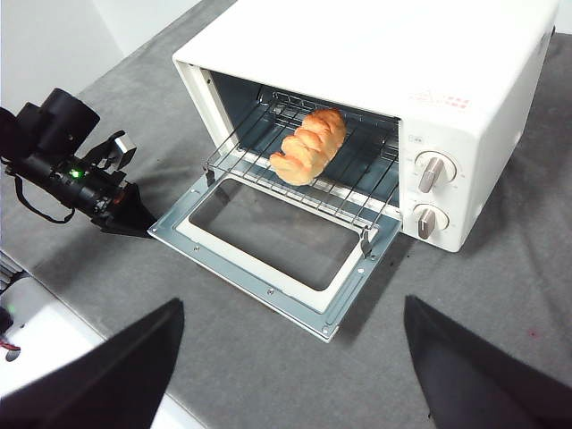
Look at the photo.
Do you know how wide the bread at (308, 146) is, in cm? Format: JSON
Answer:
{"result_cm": 5.3}
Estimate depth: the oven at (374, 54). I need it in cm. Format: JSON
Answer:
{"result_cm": 39.6}
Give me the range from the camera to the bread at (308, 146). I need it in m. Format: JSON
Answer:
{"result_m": 0.451}
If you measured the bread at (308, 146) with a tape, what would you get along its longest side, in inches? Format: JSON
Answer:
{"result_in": 4.2}
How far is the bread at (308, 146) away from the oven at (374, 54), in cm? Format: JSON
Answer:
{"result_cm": 11.6}
